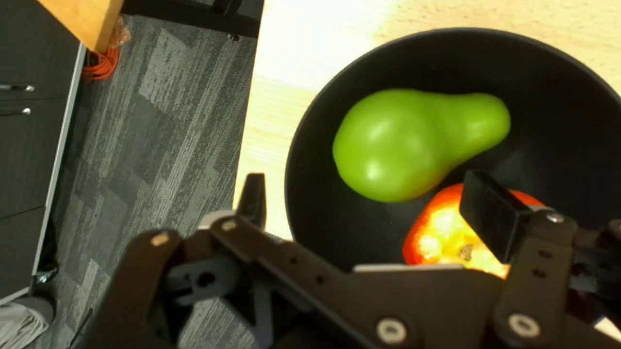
Which sits further from the lens, the spot at pixel column 549, row 151 or the spot at pixel column 88, row 137?
Answer: The spot at pixel column 88, row 137
Which sits further from the lens, the spot at pixel column 273, row 55 or the spot at pixel column 303, row 195?
Answer: The spot at pixel column 273, row 55
Which sits further from the lens, the spot at pixel column 206, row 332 or the spot at pixel column 418, row 136?
Answer: The spot at pixel column 206, row 332
